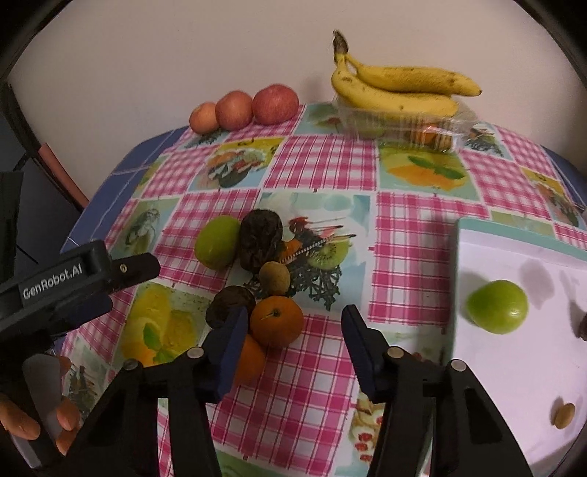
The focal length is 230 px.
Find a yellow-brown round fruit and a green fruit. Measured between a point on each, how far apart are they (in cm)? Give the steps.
Yellow-brown round fruit: pixel (274, 275), depth: about 16.7 cm
Green fruit: pixel (215, 249), depth: about 17.9 cm
Offset across the image: about 5.4 cm
Depth offset = 17.9 - 16.7 = 1.2 cm
Distance = sqrt(offset across the image^2 + depth offset^2) = sqrt(5.4^2 + 1.2^2) = 5.5 cm
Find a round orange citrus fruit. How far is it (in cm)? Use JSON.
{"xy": [276, 318], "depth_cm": 13.9}
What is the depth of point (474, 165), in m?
0.197
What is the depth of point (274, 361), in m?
0.150
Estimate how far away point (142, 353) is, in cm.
17.1
